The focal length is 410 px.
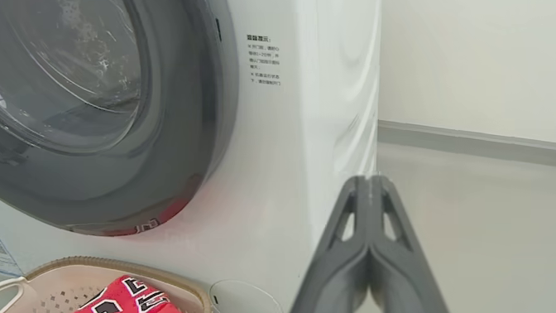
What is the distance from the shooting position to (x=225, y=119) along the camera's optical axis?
0.391 metres

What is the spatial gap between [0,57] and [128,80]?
18.2 centimetres

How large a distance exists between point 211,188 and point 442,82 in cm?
68.2

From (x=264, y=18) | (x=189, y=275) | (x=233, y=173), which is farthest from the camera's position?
(x=189, y=275)

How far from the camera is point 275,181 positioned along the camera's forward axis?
442 millimetres

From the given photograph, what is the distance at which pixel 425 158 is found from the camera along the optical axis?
0.975 m

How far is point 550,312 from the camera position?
0.541 meters

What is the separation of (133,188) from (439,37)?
734 mm

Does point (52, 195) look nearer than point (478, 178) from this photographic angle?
Yes

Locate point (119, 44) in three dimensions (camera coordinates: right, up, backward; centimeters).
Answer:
(-16.3, 11.7, -47.1)

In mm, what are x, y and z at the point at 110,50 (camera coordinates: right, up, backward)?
(-178, 114, -485)

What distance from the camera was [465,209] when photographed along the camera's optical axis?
0.783 m

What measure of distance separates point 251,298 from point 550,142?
0.780 meters

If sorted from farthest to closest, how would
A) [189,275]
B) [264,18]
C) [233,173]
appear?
[189,275] > [233,173] > [264,18]

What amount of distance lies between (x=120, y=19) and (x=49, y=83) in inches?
6.71

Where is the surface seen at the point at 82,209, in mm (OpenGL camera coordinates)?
(-226, -63, -519)

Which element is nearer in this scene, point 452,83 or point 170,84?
point 170,84

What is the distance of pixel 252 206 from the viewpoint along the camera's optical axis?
47.3 centimetres

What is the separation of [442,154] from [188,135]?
759mm

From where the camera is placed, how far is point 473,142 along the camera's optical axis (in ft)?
3.378

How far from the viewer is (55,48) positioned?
534 mm

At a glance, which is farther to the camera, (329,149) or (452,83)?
(452,83)

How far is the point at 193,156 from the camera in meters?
0.408
